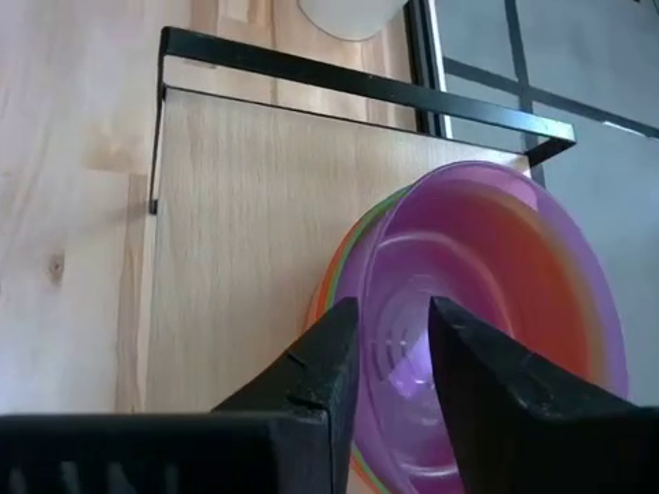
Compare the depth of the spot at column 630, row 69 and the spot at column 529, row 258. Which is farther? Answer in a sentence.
The more distant is the spot at column 630, row 69.
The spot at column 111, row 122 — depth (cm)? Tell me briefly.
32.2 centimeters.
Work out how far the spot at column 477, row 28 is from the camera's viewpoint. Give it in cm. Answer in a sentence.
I'd say 184.1 centimeters.
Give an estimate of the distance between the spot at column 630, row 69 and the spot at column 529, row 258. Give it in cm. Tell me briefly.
Somewhere around 271.1 centimeters.
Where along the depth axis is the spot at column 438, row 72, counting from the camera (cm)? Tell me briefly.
Looks like 43.5 centimeters.
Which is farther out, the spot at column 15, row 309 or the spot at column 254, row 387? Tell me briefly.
Farther: the spot at column 15, row 309
